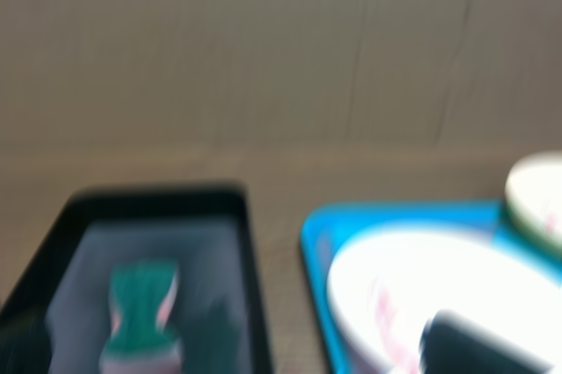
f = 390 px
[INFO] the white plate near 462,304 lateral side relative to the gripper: Right.
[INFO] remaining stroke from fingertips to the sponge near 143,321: 5.6in.
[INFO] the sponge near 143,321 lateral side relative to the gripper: Left.
